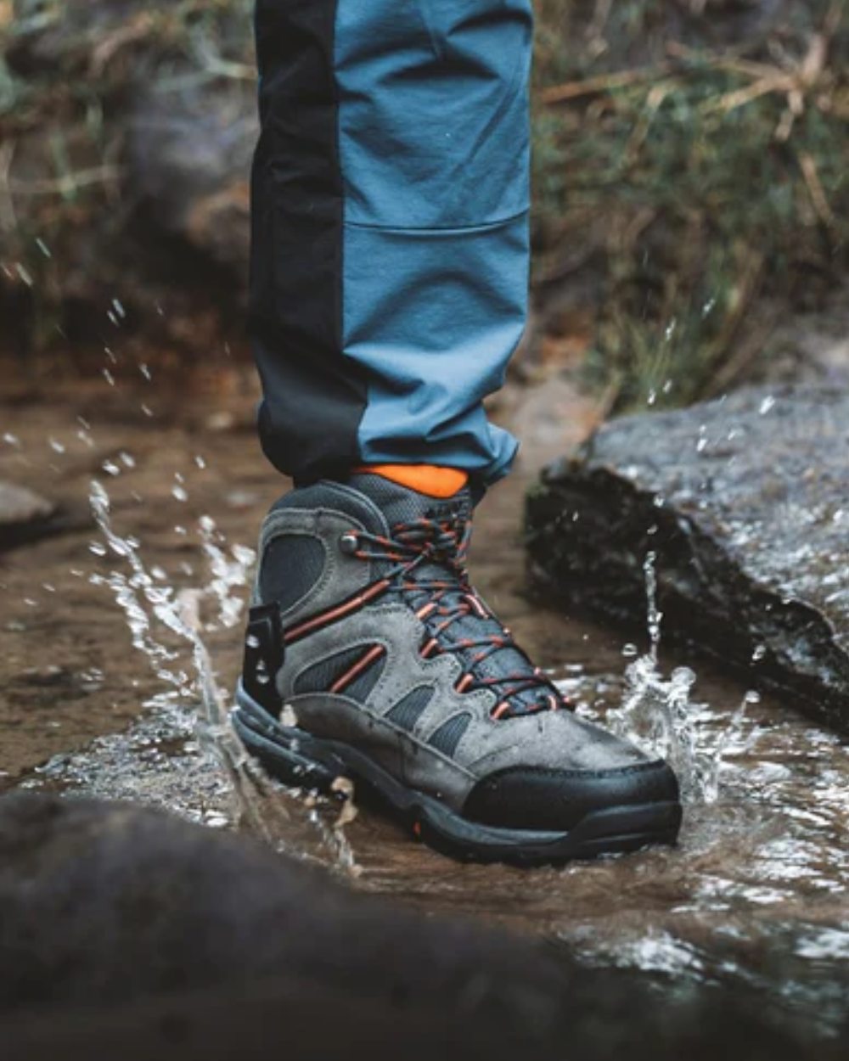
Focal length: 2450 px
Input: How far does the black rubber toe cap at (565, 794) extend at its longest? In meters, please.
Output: approx. 0.12 metres
